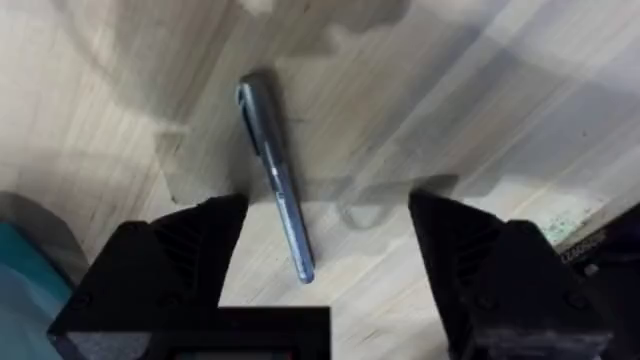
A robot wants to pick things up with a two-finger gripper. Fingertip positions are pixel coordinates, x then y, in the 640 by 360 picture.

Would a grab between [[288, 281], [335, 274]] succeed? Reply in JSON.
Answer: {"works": false, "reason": "slips"}

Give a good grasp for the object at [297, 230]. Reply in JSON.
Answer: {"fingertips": [[257, 200], [315, 191]]}

